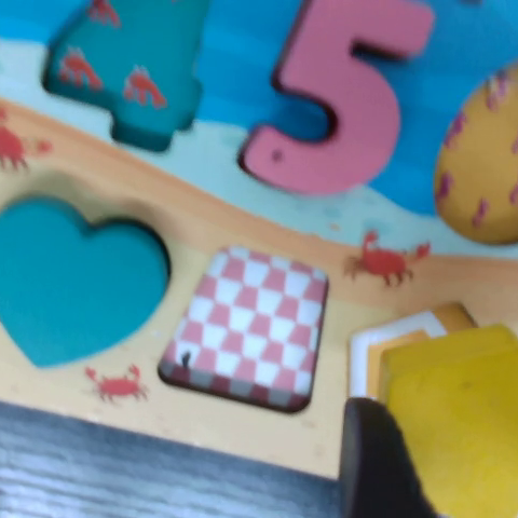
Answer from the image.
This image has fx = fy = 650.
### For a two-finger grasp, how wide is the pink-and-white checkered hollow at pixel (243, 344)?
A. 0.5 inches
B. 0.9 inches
B

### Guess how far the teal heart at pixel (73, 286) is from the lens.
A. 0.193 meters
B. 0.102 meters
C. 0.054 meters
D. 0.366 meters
B

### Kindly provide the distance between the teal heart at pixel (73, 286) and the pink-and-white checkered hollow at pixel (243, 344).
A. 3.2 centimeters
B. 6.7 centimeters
A

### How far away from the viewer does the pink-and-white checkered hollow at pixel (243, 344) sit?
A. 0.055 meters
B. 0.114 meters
B

